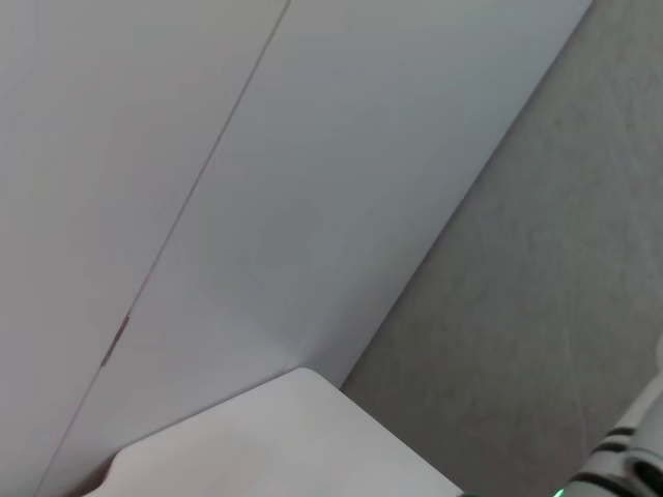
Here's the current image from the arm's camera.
Which is further off, the point at x=315, y=88 or the point at x=406, y=324?
a) the point at x=315, y=88
b) the point at x=406, y=324
Answer: b
How far into the scene is the point at x=316, y=271, counting from the camera?
a) 265 mm
b) 429 mm
c) 694 mm
d) 1123 mm
Answer: c
2000 mm — is the point at x=520, y=106 closer than that to the camera?
a) No
b) Yes
Answer: b
camera to the point at x=296, y=27 distance pls
a) 394 mm
b) 857 mm
Answer: a
Between the point at x=421, y=92 and the point at x=524, y=260, which is nearer the lens?
a) the point at x=421, y=92
b) the point at x=524, y=260
Answer: a
Based on this photo, what's the distance between the point at x=296, y=27 and the point at x=315, y=88?
a) 21 mm
b) 37 mm
c) 66 mm
Answer: c
Between the point at x=406, y=324 and the point at x=316, y=271, how far is it?
a) 325 mm
b) 209 mm
c) 135 mm
d) 506 mm
Answer: d
